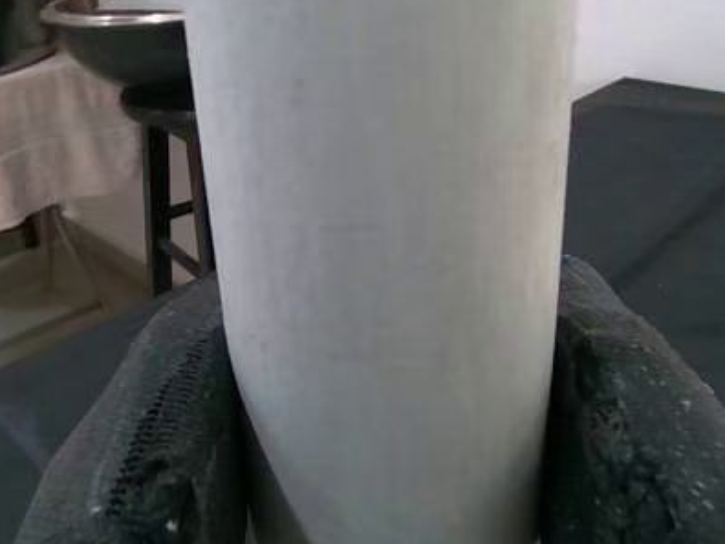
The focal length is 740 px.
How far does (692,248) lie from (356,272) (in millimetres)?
407

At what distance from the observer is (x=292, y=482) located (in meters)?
0.071

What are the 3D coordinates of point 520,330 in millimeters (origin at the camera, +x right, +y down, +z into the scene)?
(14, 5, 65)

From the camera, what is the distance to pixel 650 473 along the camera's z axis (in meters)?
0.061

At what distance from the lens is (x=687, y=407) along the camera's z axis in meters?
0.066

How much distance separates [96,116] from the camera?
805 mm

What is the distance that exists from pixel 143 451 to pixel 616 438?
40mm

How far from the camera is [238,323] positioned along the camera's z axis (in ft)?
0.221

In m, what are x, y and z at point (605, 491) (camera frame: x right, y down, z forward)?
(0.021, 0.019, 0.066)

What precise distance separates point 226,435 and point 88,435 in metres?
0.013

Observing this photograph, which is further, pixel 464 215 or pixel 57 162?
pixel 57 162

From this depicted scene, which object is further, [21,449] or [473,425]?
[21,449]

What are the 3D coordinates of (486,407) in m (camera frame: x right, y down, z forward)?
(0.011, 0.012, 0.066)

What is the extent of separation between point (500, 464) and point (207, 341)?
0.100 feet

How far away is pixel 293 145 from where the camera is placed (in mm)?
57

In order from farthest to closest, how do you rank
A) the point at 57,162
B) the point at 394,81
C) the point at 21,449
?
the point at 57,162
the point at 21,449
the point at 394,81

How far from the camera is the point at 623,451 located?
0.211 ft

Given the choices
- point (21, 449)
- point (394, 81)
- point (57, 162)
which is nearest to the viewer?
point (394, 81)

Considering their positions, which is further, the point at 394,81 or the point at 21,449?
the point at 21,449

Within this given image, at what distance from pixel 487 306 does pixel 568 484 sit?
23 mm

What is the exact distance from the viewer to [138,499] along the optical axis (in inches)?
2.38

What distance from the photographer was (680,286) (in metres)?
0.391
